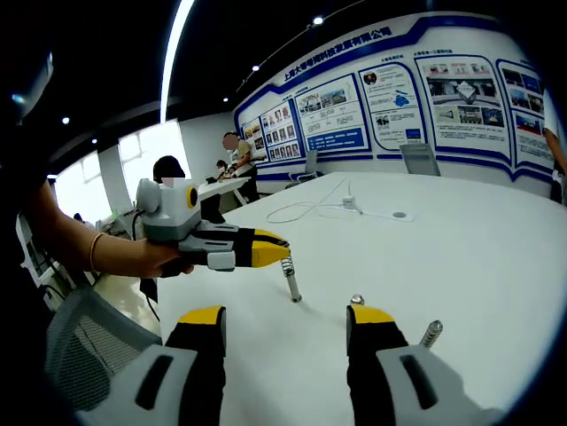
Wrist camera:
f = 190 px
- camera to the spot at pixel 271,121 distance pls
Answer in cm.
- ~332.8 centimeters
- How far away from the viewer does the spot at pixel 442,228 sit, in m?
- ~0.326 meters
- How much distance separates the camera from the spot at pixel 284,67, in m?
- ~2.451 meters
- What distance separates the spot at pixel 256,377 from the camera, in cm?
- ~15.3 centimeters
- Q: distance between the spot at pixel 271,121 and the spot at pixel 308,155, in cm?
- ~123.3 centimeters
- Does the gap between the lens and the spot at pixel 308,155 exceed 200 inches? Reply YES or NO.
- NO
